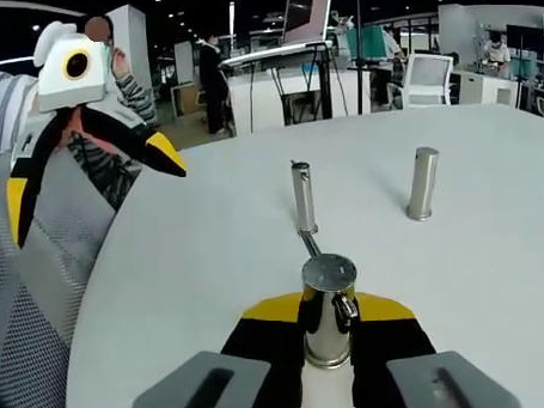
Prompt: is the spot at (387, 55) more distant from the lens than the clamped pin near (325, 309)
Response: Yes

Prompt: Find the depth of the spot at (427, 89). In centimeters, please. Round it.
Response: 172

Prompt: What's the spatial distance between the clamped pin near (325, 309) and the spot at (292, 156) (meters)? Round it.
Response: 0.31

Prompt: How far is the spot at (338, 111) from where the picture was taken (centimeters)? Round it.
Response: 193

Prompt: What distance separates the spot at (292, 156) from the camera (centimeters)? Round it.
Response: 37

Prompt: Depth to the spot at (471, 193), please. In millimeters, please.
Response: 214

